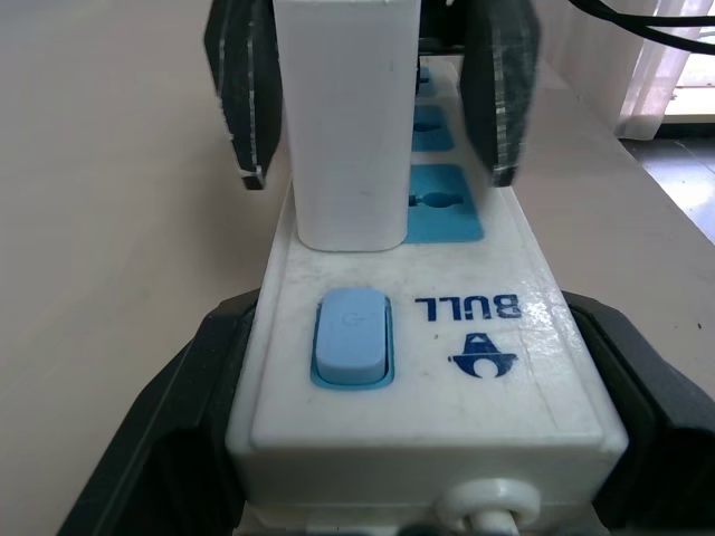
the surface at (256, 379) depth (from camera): 0.065 meters
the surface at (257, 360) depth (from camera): 0.068 meters
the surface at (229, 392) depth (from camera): 0.064 meters
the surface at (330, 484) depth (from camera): 0.064 meters
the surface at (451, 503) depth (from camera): 0.061 meters
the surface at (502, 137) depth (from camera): 0.078 meters
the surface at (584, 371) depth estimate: 0.065 meters
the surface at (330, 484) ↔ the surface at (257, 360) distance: 0.021 meters
